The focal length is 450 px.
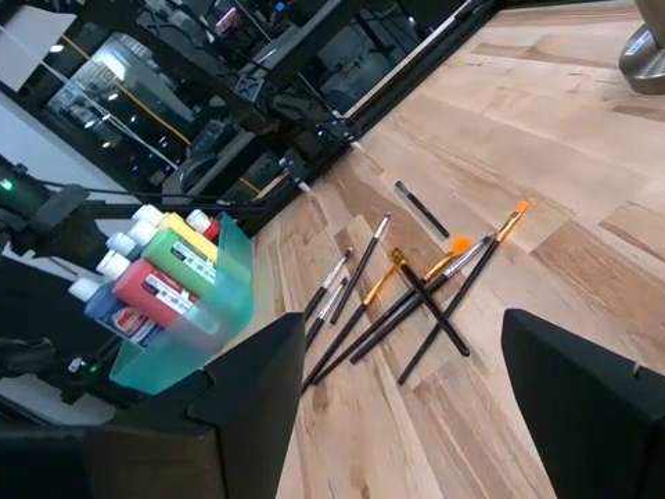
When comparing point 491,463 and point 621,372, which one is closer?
point 621,372

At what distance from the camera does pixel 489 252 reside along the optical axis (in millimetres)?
335

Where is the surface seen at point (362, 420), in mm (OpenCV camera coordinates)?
(22, 122, 318)

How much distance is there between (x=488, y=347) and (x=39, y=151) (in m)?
3.974

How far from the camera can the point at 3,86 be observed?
3.475 metres

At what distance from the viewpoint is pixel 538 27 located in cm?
54.8

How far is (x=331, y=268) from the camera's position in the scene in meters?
0.504

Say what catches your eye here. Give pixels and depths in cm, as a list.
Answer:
- pale wooden table (637, 236): 25.6 cm

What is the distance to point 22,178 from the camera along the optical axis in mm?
510

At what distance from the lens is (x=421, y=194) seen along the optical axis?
47.4 centimetres

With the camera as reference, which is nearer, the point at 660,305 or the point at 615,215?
the point at 660,305

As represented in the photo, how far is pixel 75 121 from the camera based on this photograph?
3.556m

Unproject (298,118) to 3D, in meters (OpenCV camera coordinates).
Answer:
(-0.052, -0.205, 0.710)

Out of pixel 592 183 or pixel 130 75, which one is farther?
pixel 130 75

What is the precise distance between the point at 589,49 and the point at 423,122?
219mm

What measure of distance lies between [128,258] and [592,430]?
58.4cm

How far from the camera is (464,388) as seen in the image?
274 millimetres

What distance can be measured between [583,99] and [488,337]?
0.247 metres
